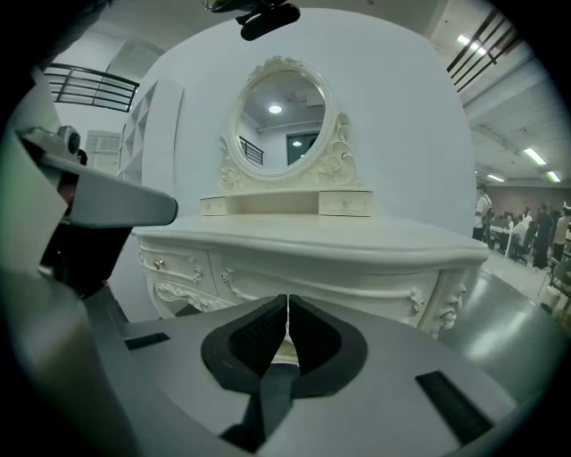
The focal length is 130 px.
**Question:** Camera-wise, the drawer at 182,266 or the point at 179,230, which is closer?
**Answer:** The point at 179,230 is the nearer one.

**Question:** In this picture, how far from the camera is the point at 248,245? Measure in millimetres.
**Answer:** Maybe 174 mm.

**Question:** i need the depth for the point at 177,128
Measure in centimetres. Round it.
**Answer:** Around 72 cm.

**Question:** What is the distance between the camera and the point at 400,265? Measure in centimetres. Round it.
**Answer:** Somewhere near 11 cm.

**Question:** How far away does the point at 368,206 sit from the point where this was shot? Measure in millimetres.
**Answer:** Depth: 381 mm.

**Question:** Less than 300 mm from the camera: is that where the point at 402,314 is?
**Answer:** yes

